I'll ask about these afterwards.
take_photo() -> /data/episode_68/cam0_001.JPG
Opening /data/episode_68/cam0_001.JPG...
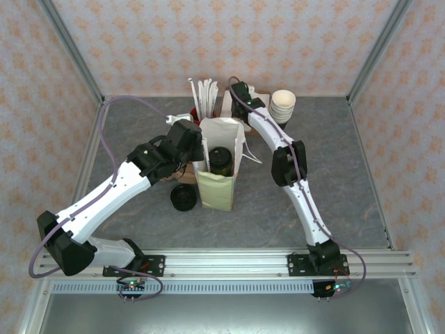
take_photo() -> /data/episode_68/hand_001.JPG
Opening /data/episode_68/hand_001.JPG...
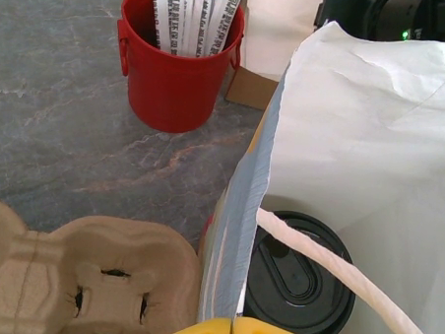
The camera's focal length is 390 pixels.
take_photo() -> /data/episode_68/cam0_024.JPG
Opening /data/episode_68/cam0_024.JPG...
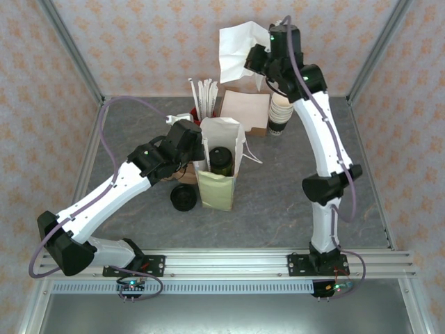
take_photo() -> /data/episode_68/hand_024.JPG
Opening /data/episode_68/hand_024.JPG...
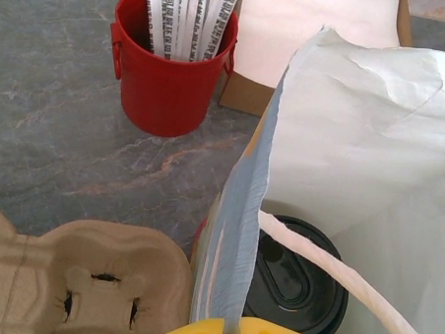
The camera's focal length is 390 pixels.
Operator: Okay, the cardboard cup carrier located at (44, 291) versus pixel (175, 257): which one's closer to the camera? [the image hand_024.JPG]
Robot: the cardboard cup carrier located at (44, 291)
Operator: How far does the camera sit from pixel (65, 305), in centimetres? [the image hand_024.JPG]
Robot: ~26.0 cm
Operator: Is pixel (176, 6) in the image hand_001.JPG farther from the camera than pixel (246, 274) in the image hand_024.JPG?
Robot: yep
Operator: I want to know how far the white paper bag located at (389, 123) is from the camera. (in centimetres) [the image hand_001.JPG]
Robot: ~18.1 cm
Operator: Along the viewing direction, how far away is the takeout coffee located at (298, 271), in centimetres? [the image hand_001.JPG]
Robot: ~24.6 cm
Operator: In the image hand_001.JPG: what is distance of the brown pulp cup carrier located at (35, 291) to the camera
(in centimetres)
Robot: ~22.4 cm
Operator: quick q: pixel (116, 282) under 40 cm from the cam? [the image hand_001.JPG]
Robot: yep
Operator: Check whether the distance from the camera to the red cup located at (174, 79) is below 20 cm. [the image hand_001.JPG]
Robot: nope
